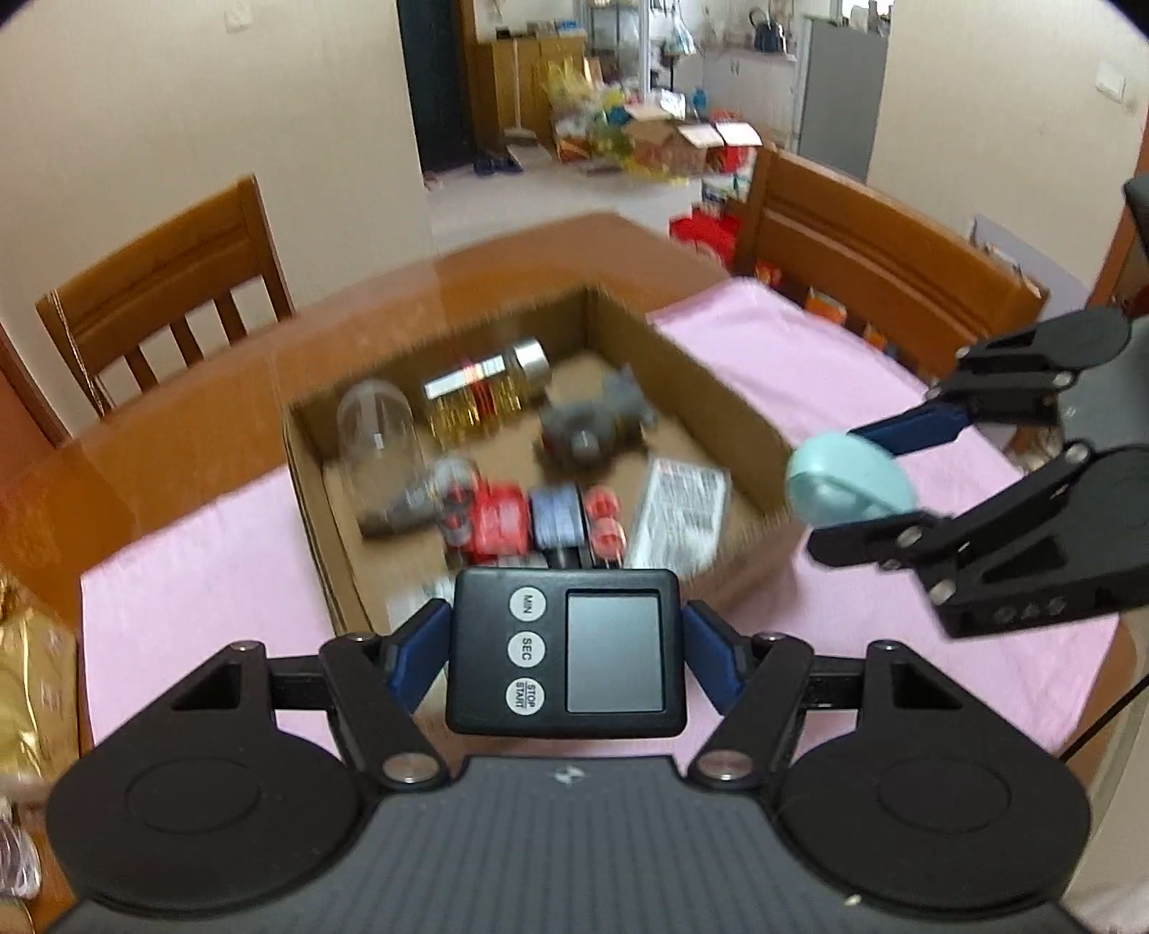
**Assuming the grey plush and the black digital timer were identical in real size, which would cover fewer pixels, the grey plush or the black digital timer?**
The grey plush

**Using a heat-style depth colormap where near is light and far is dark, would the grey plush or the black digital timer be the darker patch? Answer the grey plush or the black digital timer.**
The grey plush

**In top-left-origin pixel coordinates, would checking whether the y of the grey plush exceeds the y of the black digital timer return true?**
No

